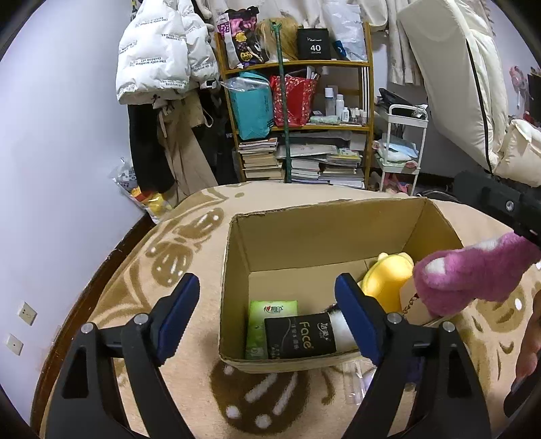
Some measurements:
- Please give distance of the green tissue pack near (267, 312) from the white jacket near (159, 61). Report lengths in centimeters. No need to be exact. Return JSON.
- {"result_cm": 81}
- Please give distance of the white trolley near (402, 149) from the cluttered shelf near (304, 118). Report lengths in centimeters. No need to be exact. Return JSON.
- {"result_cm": 49}
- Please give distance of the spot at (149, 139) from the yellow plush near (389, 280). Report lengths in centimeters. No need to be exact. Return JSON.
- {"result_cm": 100}
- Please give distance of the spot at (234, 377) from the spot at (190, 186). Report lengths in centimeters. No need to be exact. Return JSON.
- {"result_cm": 103}
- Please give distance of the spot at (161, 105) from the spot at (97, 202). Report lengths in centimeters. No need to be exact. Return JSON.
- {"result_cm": 58}
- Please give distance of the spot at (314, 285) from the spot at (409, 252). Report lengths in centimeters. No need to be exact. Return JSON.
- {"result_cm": 15}
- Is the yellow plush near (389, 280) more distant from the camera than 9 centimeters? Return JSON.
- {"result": true}
